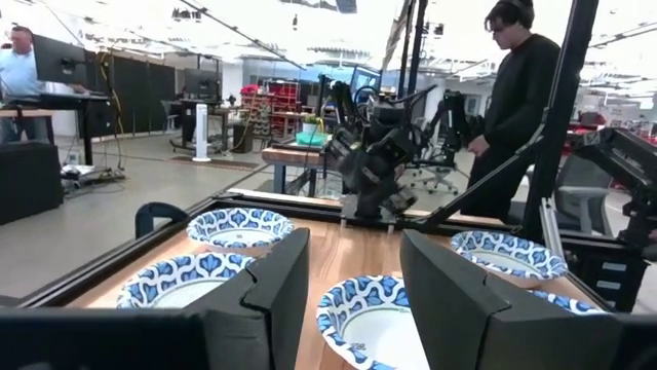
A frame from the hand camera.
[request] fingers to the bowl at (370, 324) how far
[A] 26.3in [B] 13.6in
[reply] B
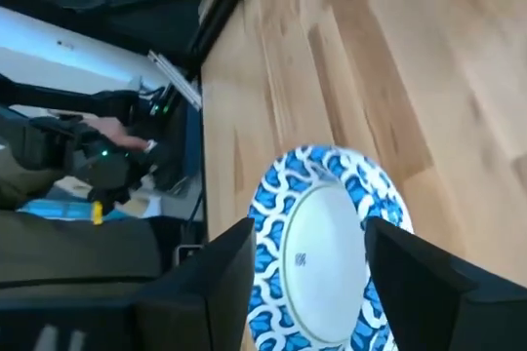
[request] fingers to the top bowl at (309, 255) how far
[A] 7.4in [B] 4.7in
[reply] A
